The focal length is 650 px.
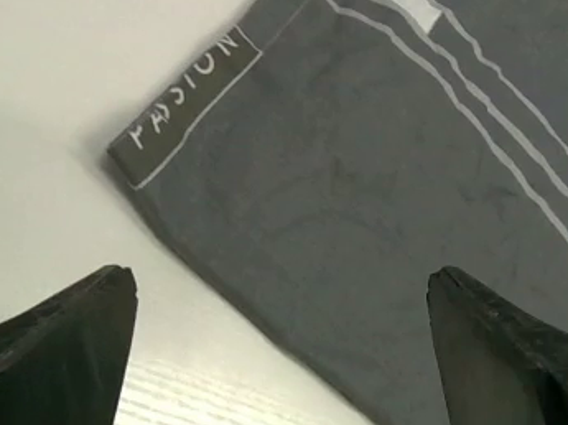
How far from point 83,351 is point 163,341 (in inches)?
5.81

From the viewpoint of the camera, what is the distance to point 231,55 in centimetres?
31.8

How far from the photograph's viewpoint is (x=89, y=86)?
278 mm

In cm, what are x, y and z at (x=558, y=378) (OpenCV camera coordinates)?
(3.5, 2.1, 8.2)

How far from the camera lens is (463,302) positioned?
0.12 m

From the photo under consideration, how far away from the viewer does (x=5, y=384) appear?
0.295 ft

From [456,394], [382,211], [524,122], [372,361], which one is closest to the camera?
[456,394]

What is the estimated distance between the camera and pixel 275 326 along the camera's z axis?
0.957 feet

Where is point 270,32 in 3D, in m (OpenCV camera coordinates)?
(-0.007, -0.094, 0.336)

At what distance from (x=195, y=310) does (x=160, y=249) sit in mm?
30

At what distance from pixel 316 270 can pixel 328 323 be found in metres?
0.03

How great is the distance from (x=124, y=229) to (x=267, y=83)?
0.11 meters

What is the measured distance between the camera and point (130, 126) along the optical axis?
0.918 ft

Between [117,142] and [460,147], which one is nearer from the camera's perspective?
[117,142]

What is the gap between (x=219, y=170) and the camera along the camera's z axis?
0.970ft

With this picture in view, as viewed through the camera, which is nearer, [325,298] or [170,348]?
[170,348]

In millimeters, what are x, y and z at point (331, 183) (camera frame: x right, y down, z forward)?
(25, -15, 331)

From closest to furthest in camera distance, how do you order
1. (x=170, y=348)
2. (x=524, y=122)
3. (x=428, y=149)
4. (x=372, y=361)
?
(x=170, y=348) < (x=372, y=361) < (x=428, y=149) < (x=524, y=122)

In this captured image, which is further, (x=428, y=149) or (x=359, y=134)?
(x=428, y=149)

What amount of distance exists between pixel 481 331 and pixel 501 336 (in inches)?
0.42

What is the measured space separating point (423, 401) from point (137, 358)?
15.8 centimetres

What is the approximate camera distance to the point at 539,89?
0.50 metres

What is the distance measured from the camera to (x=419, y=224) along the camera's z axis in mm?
364
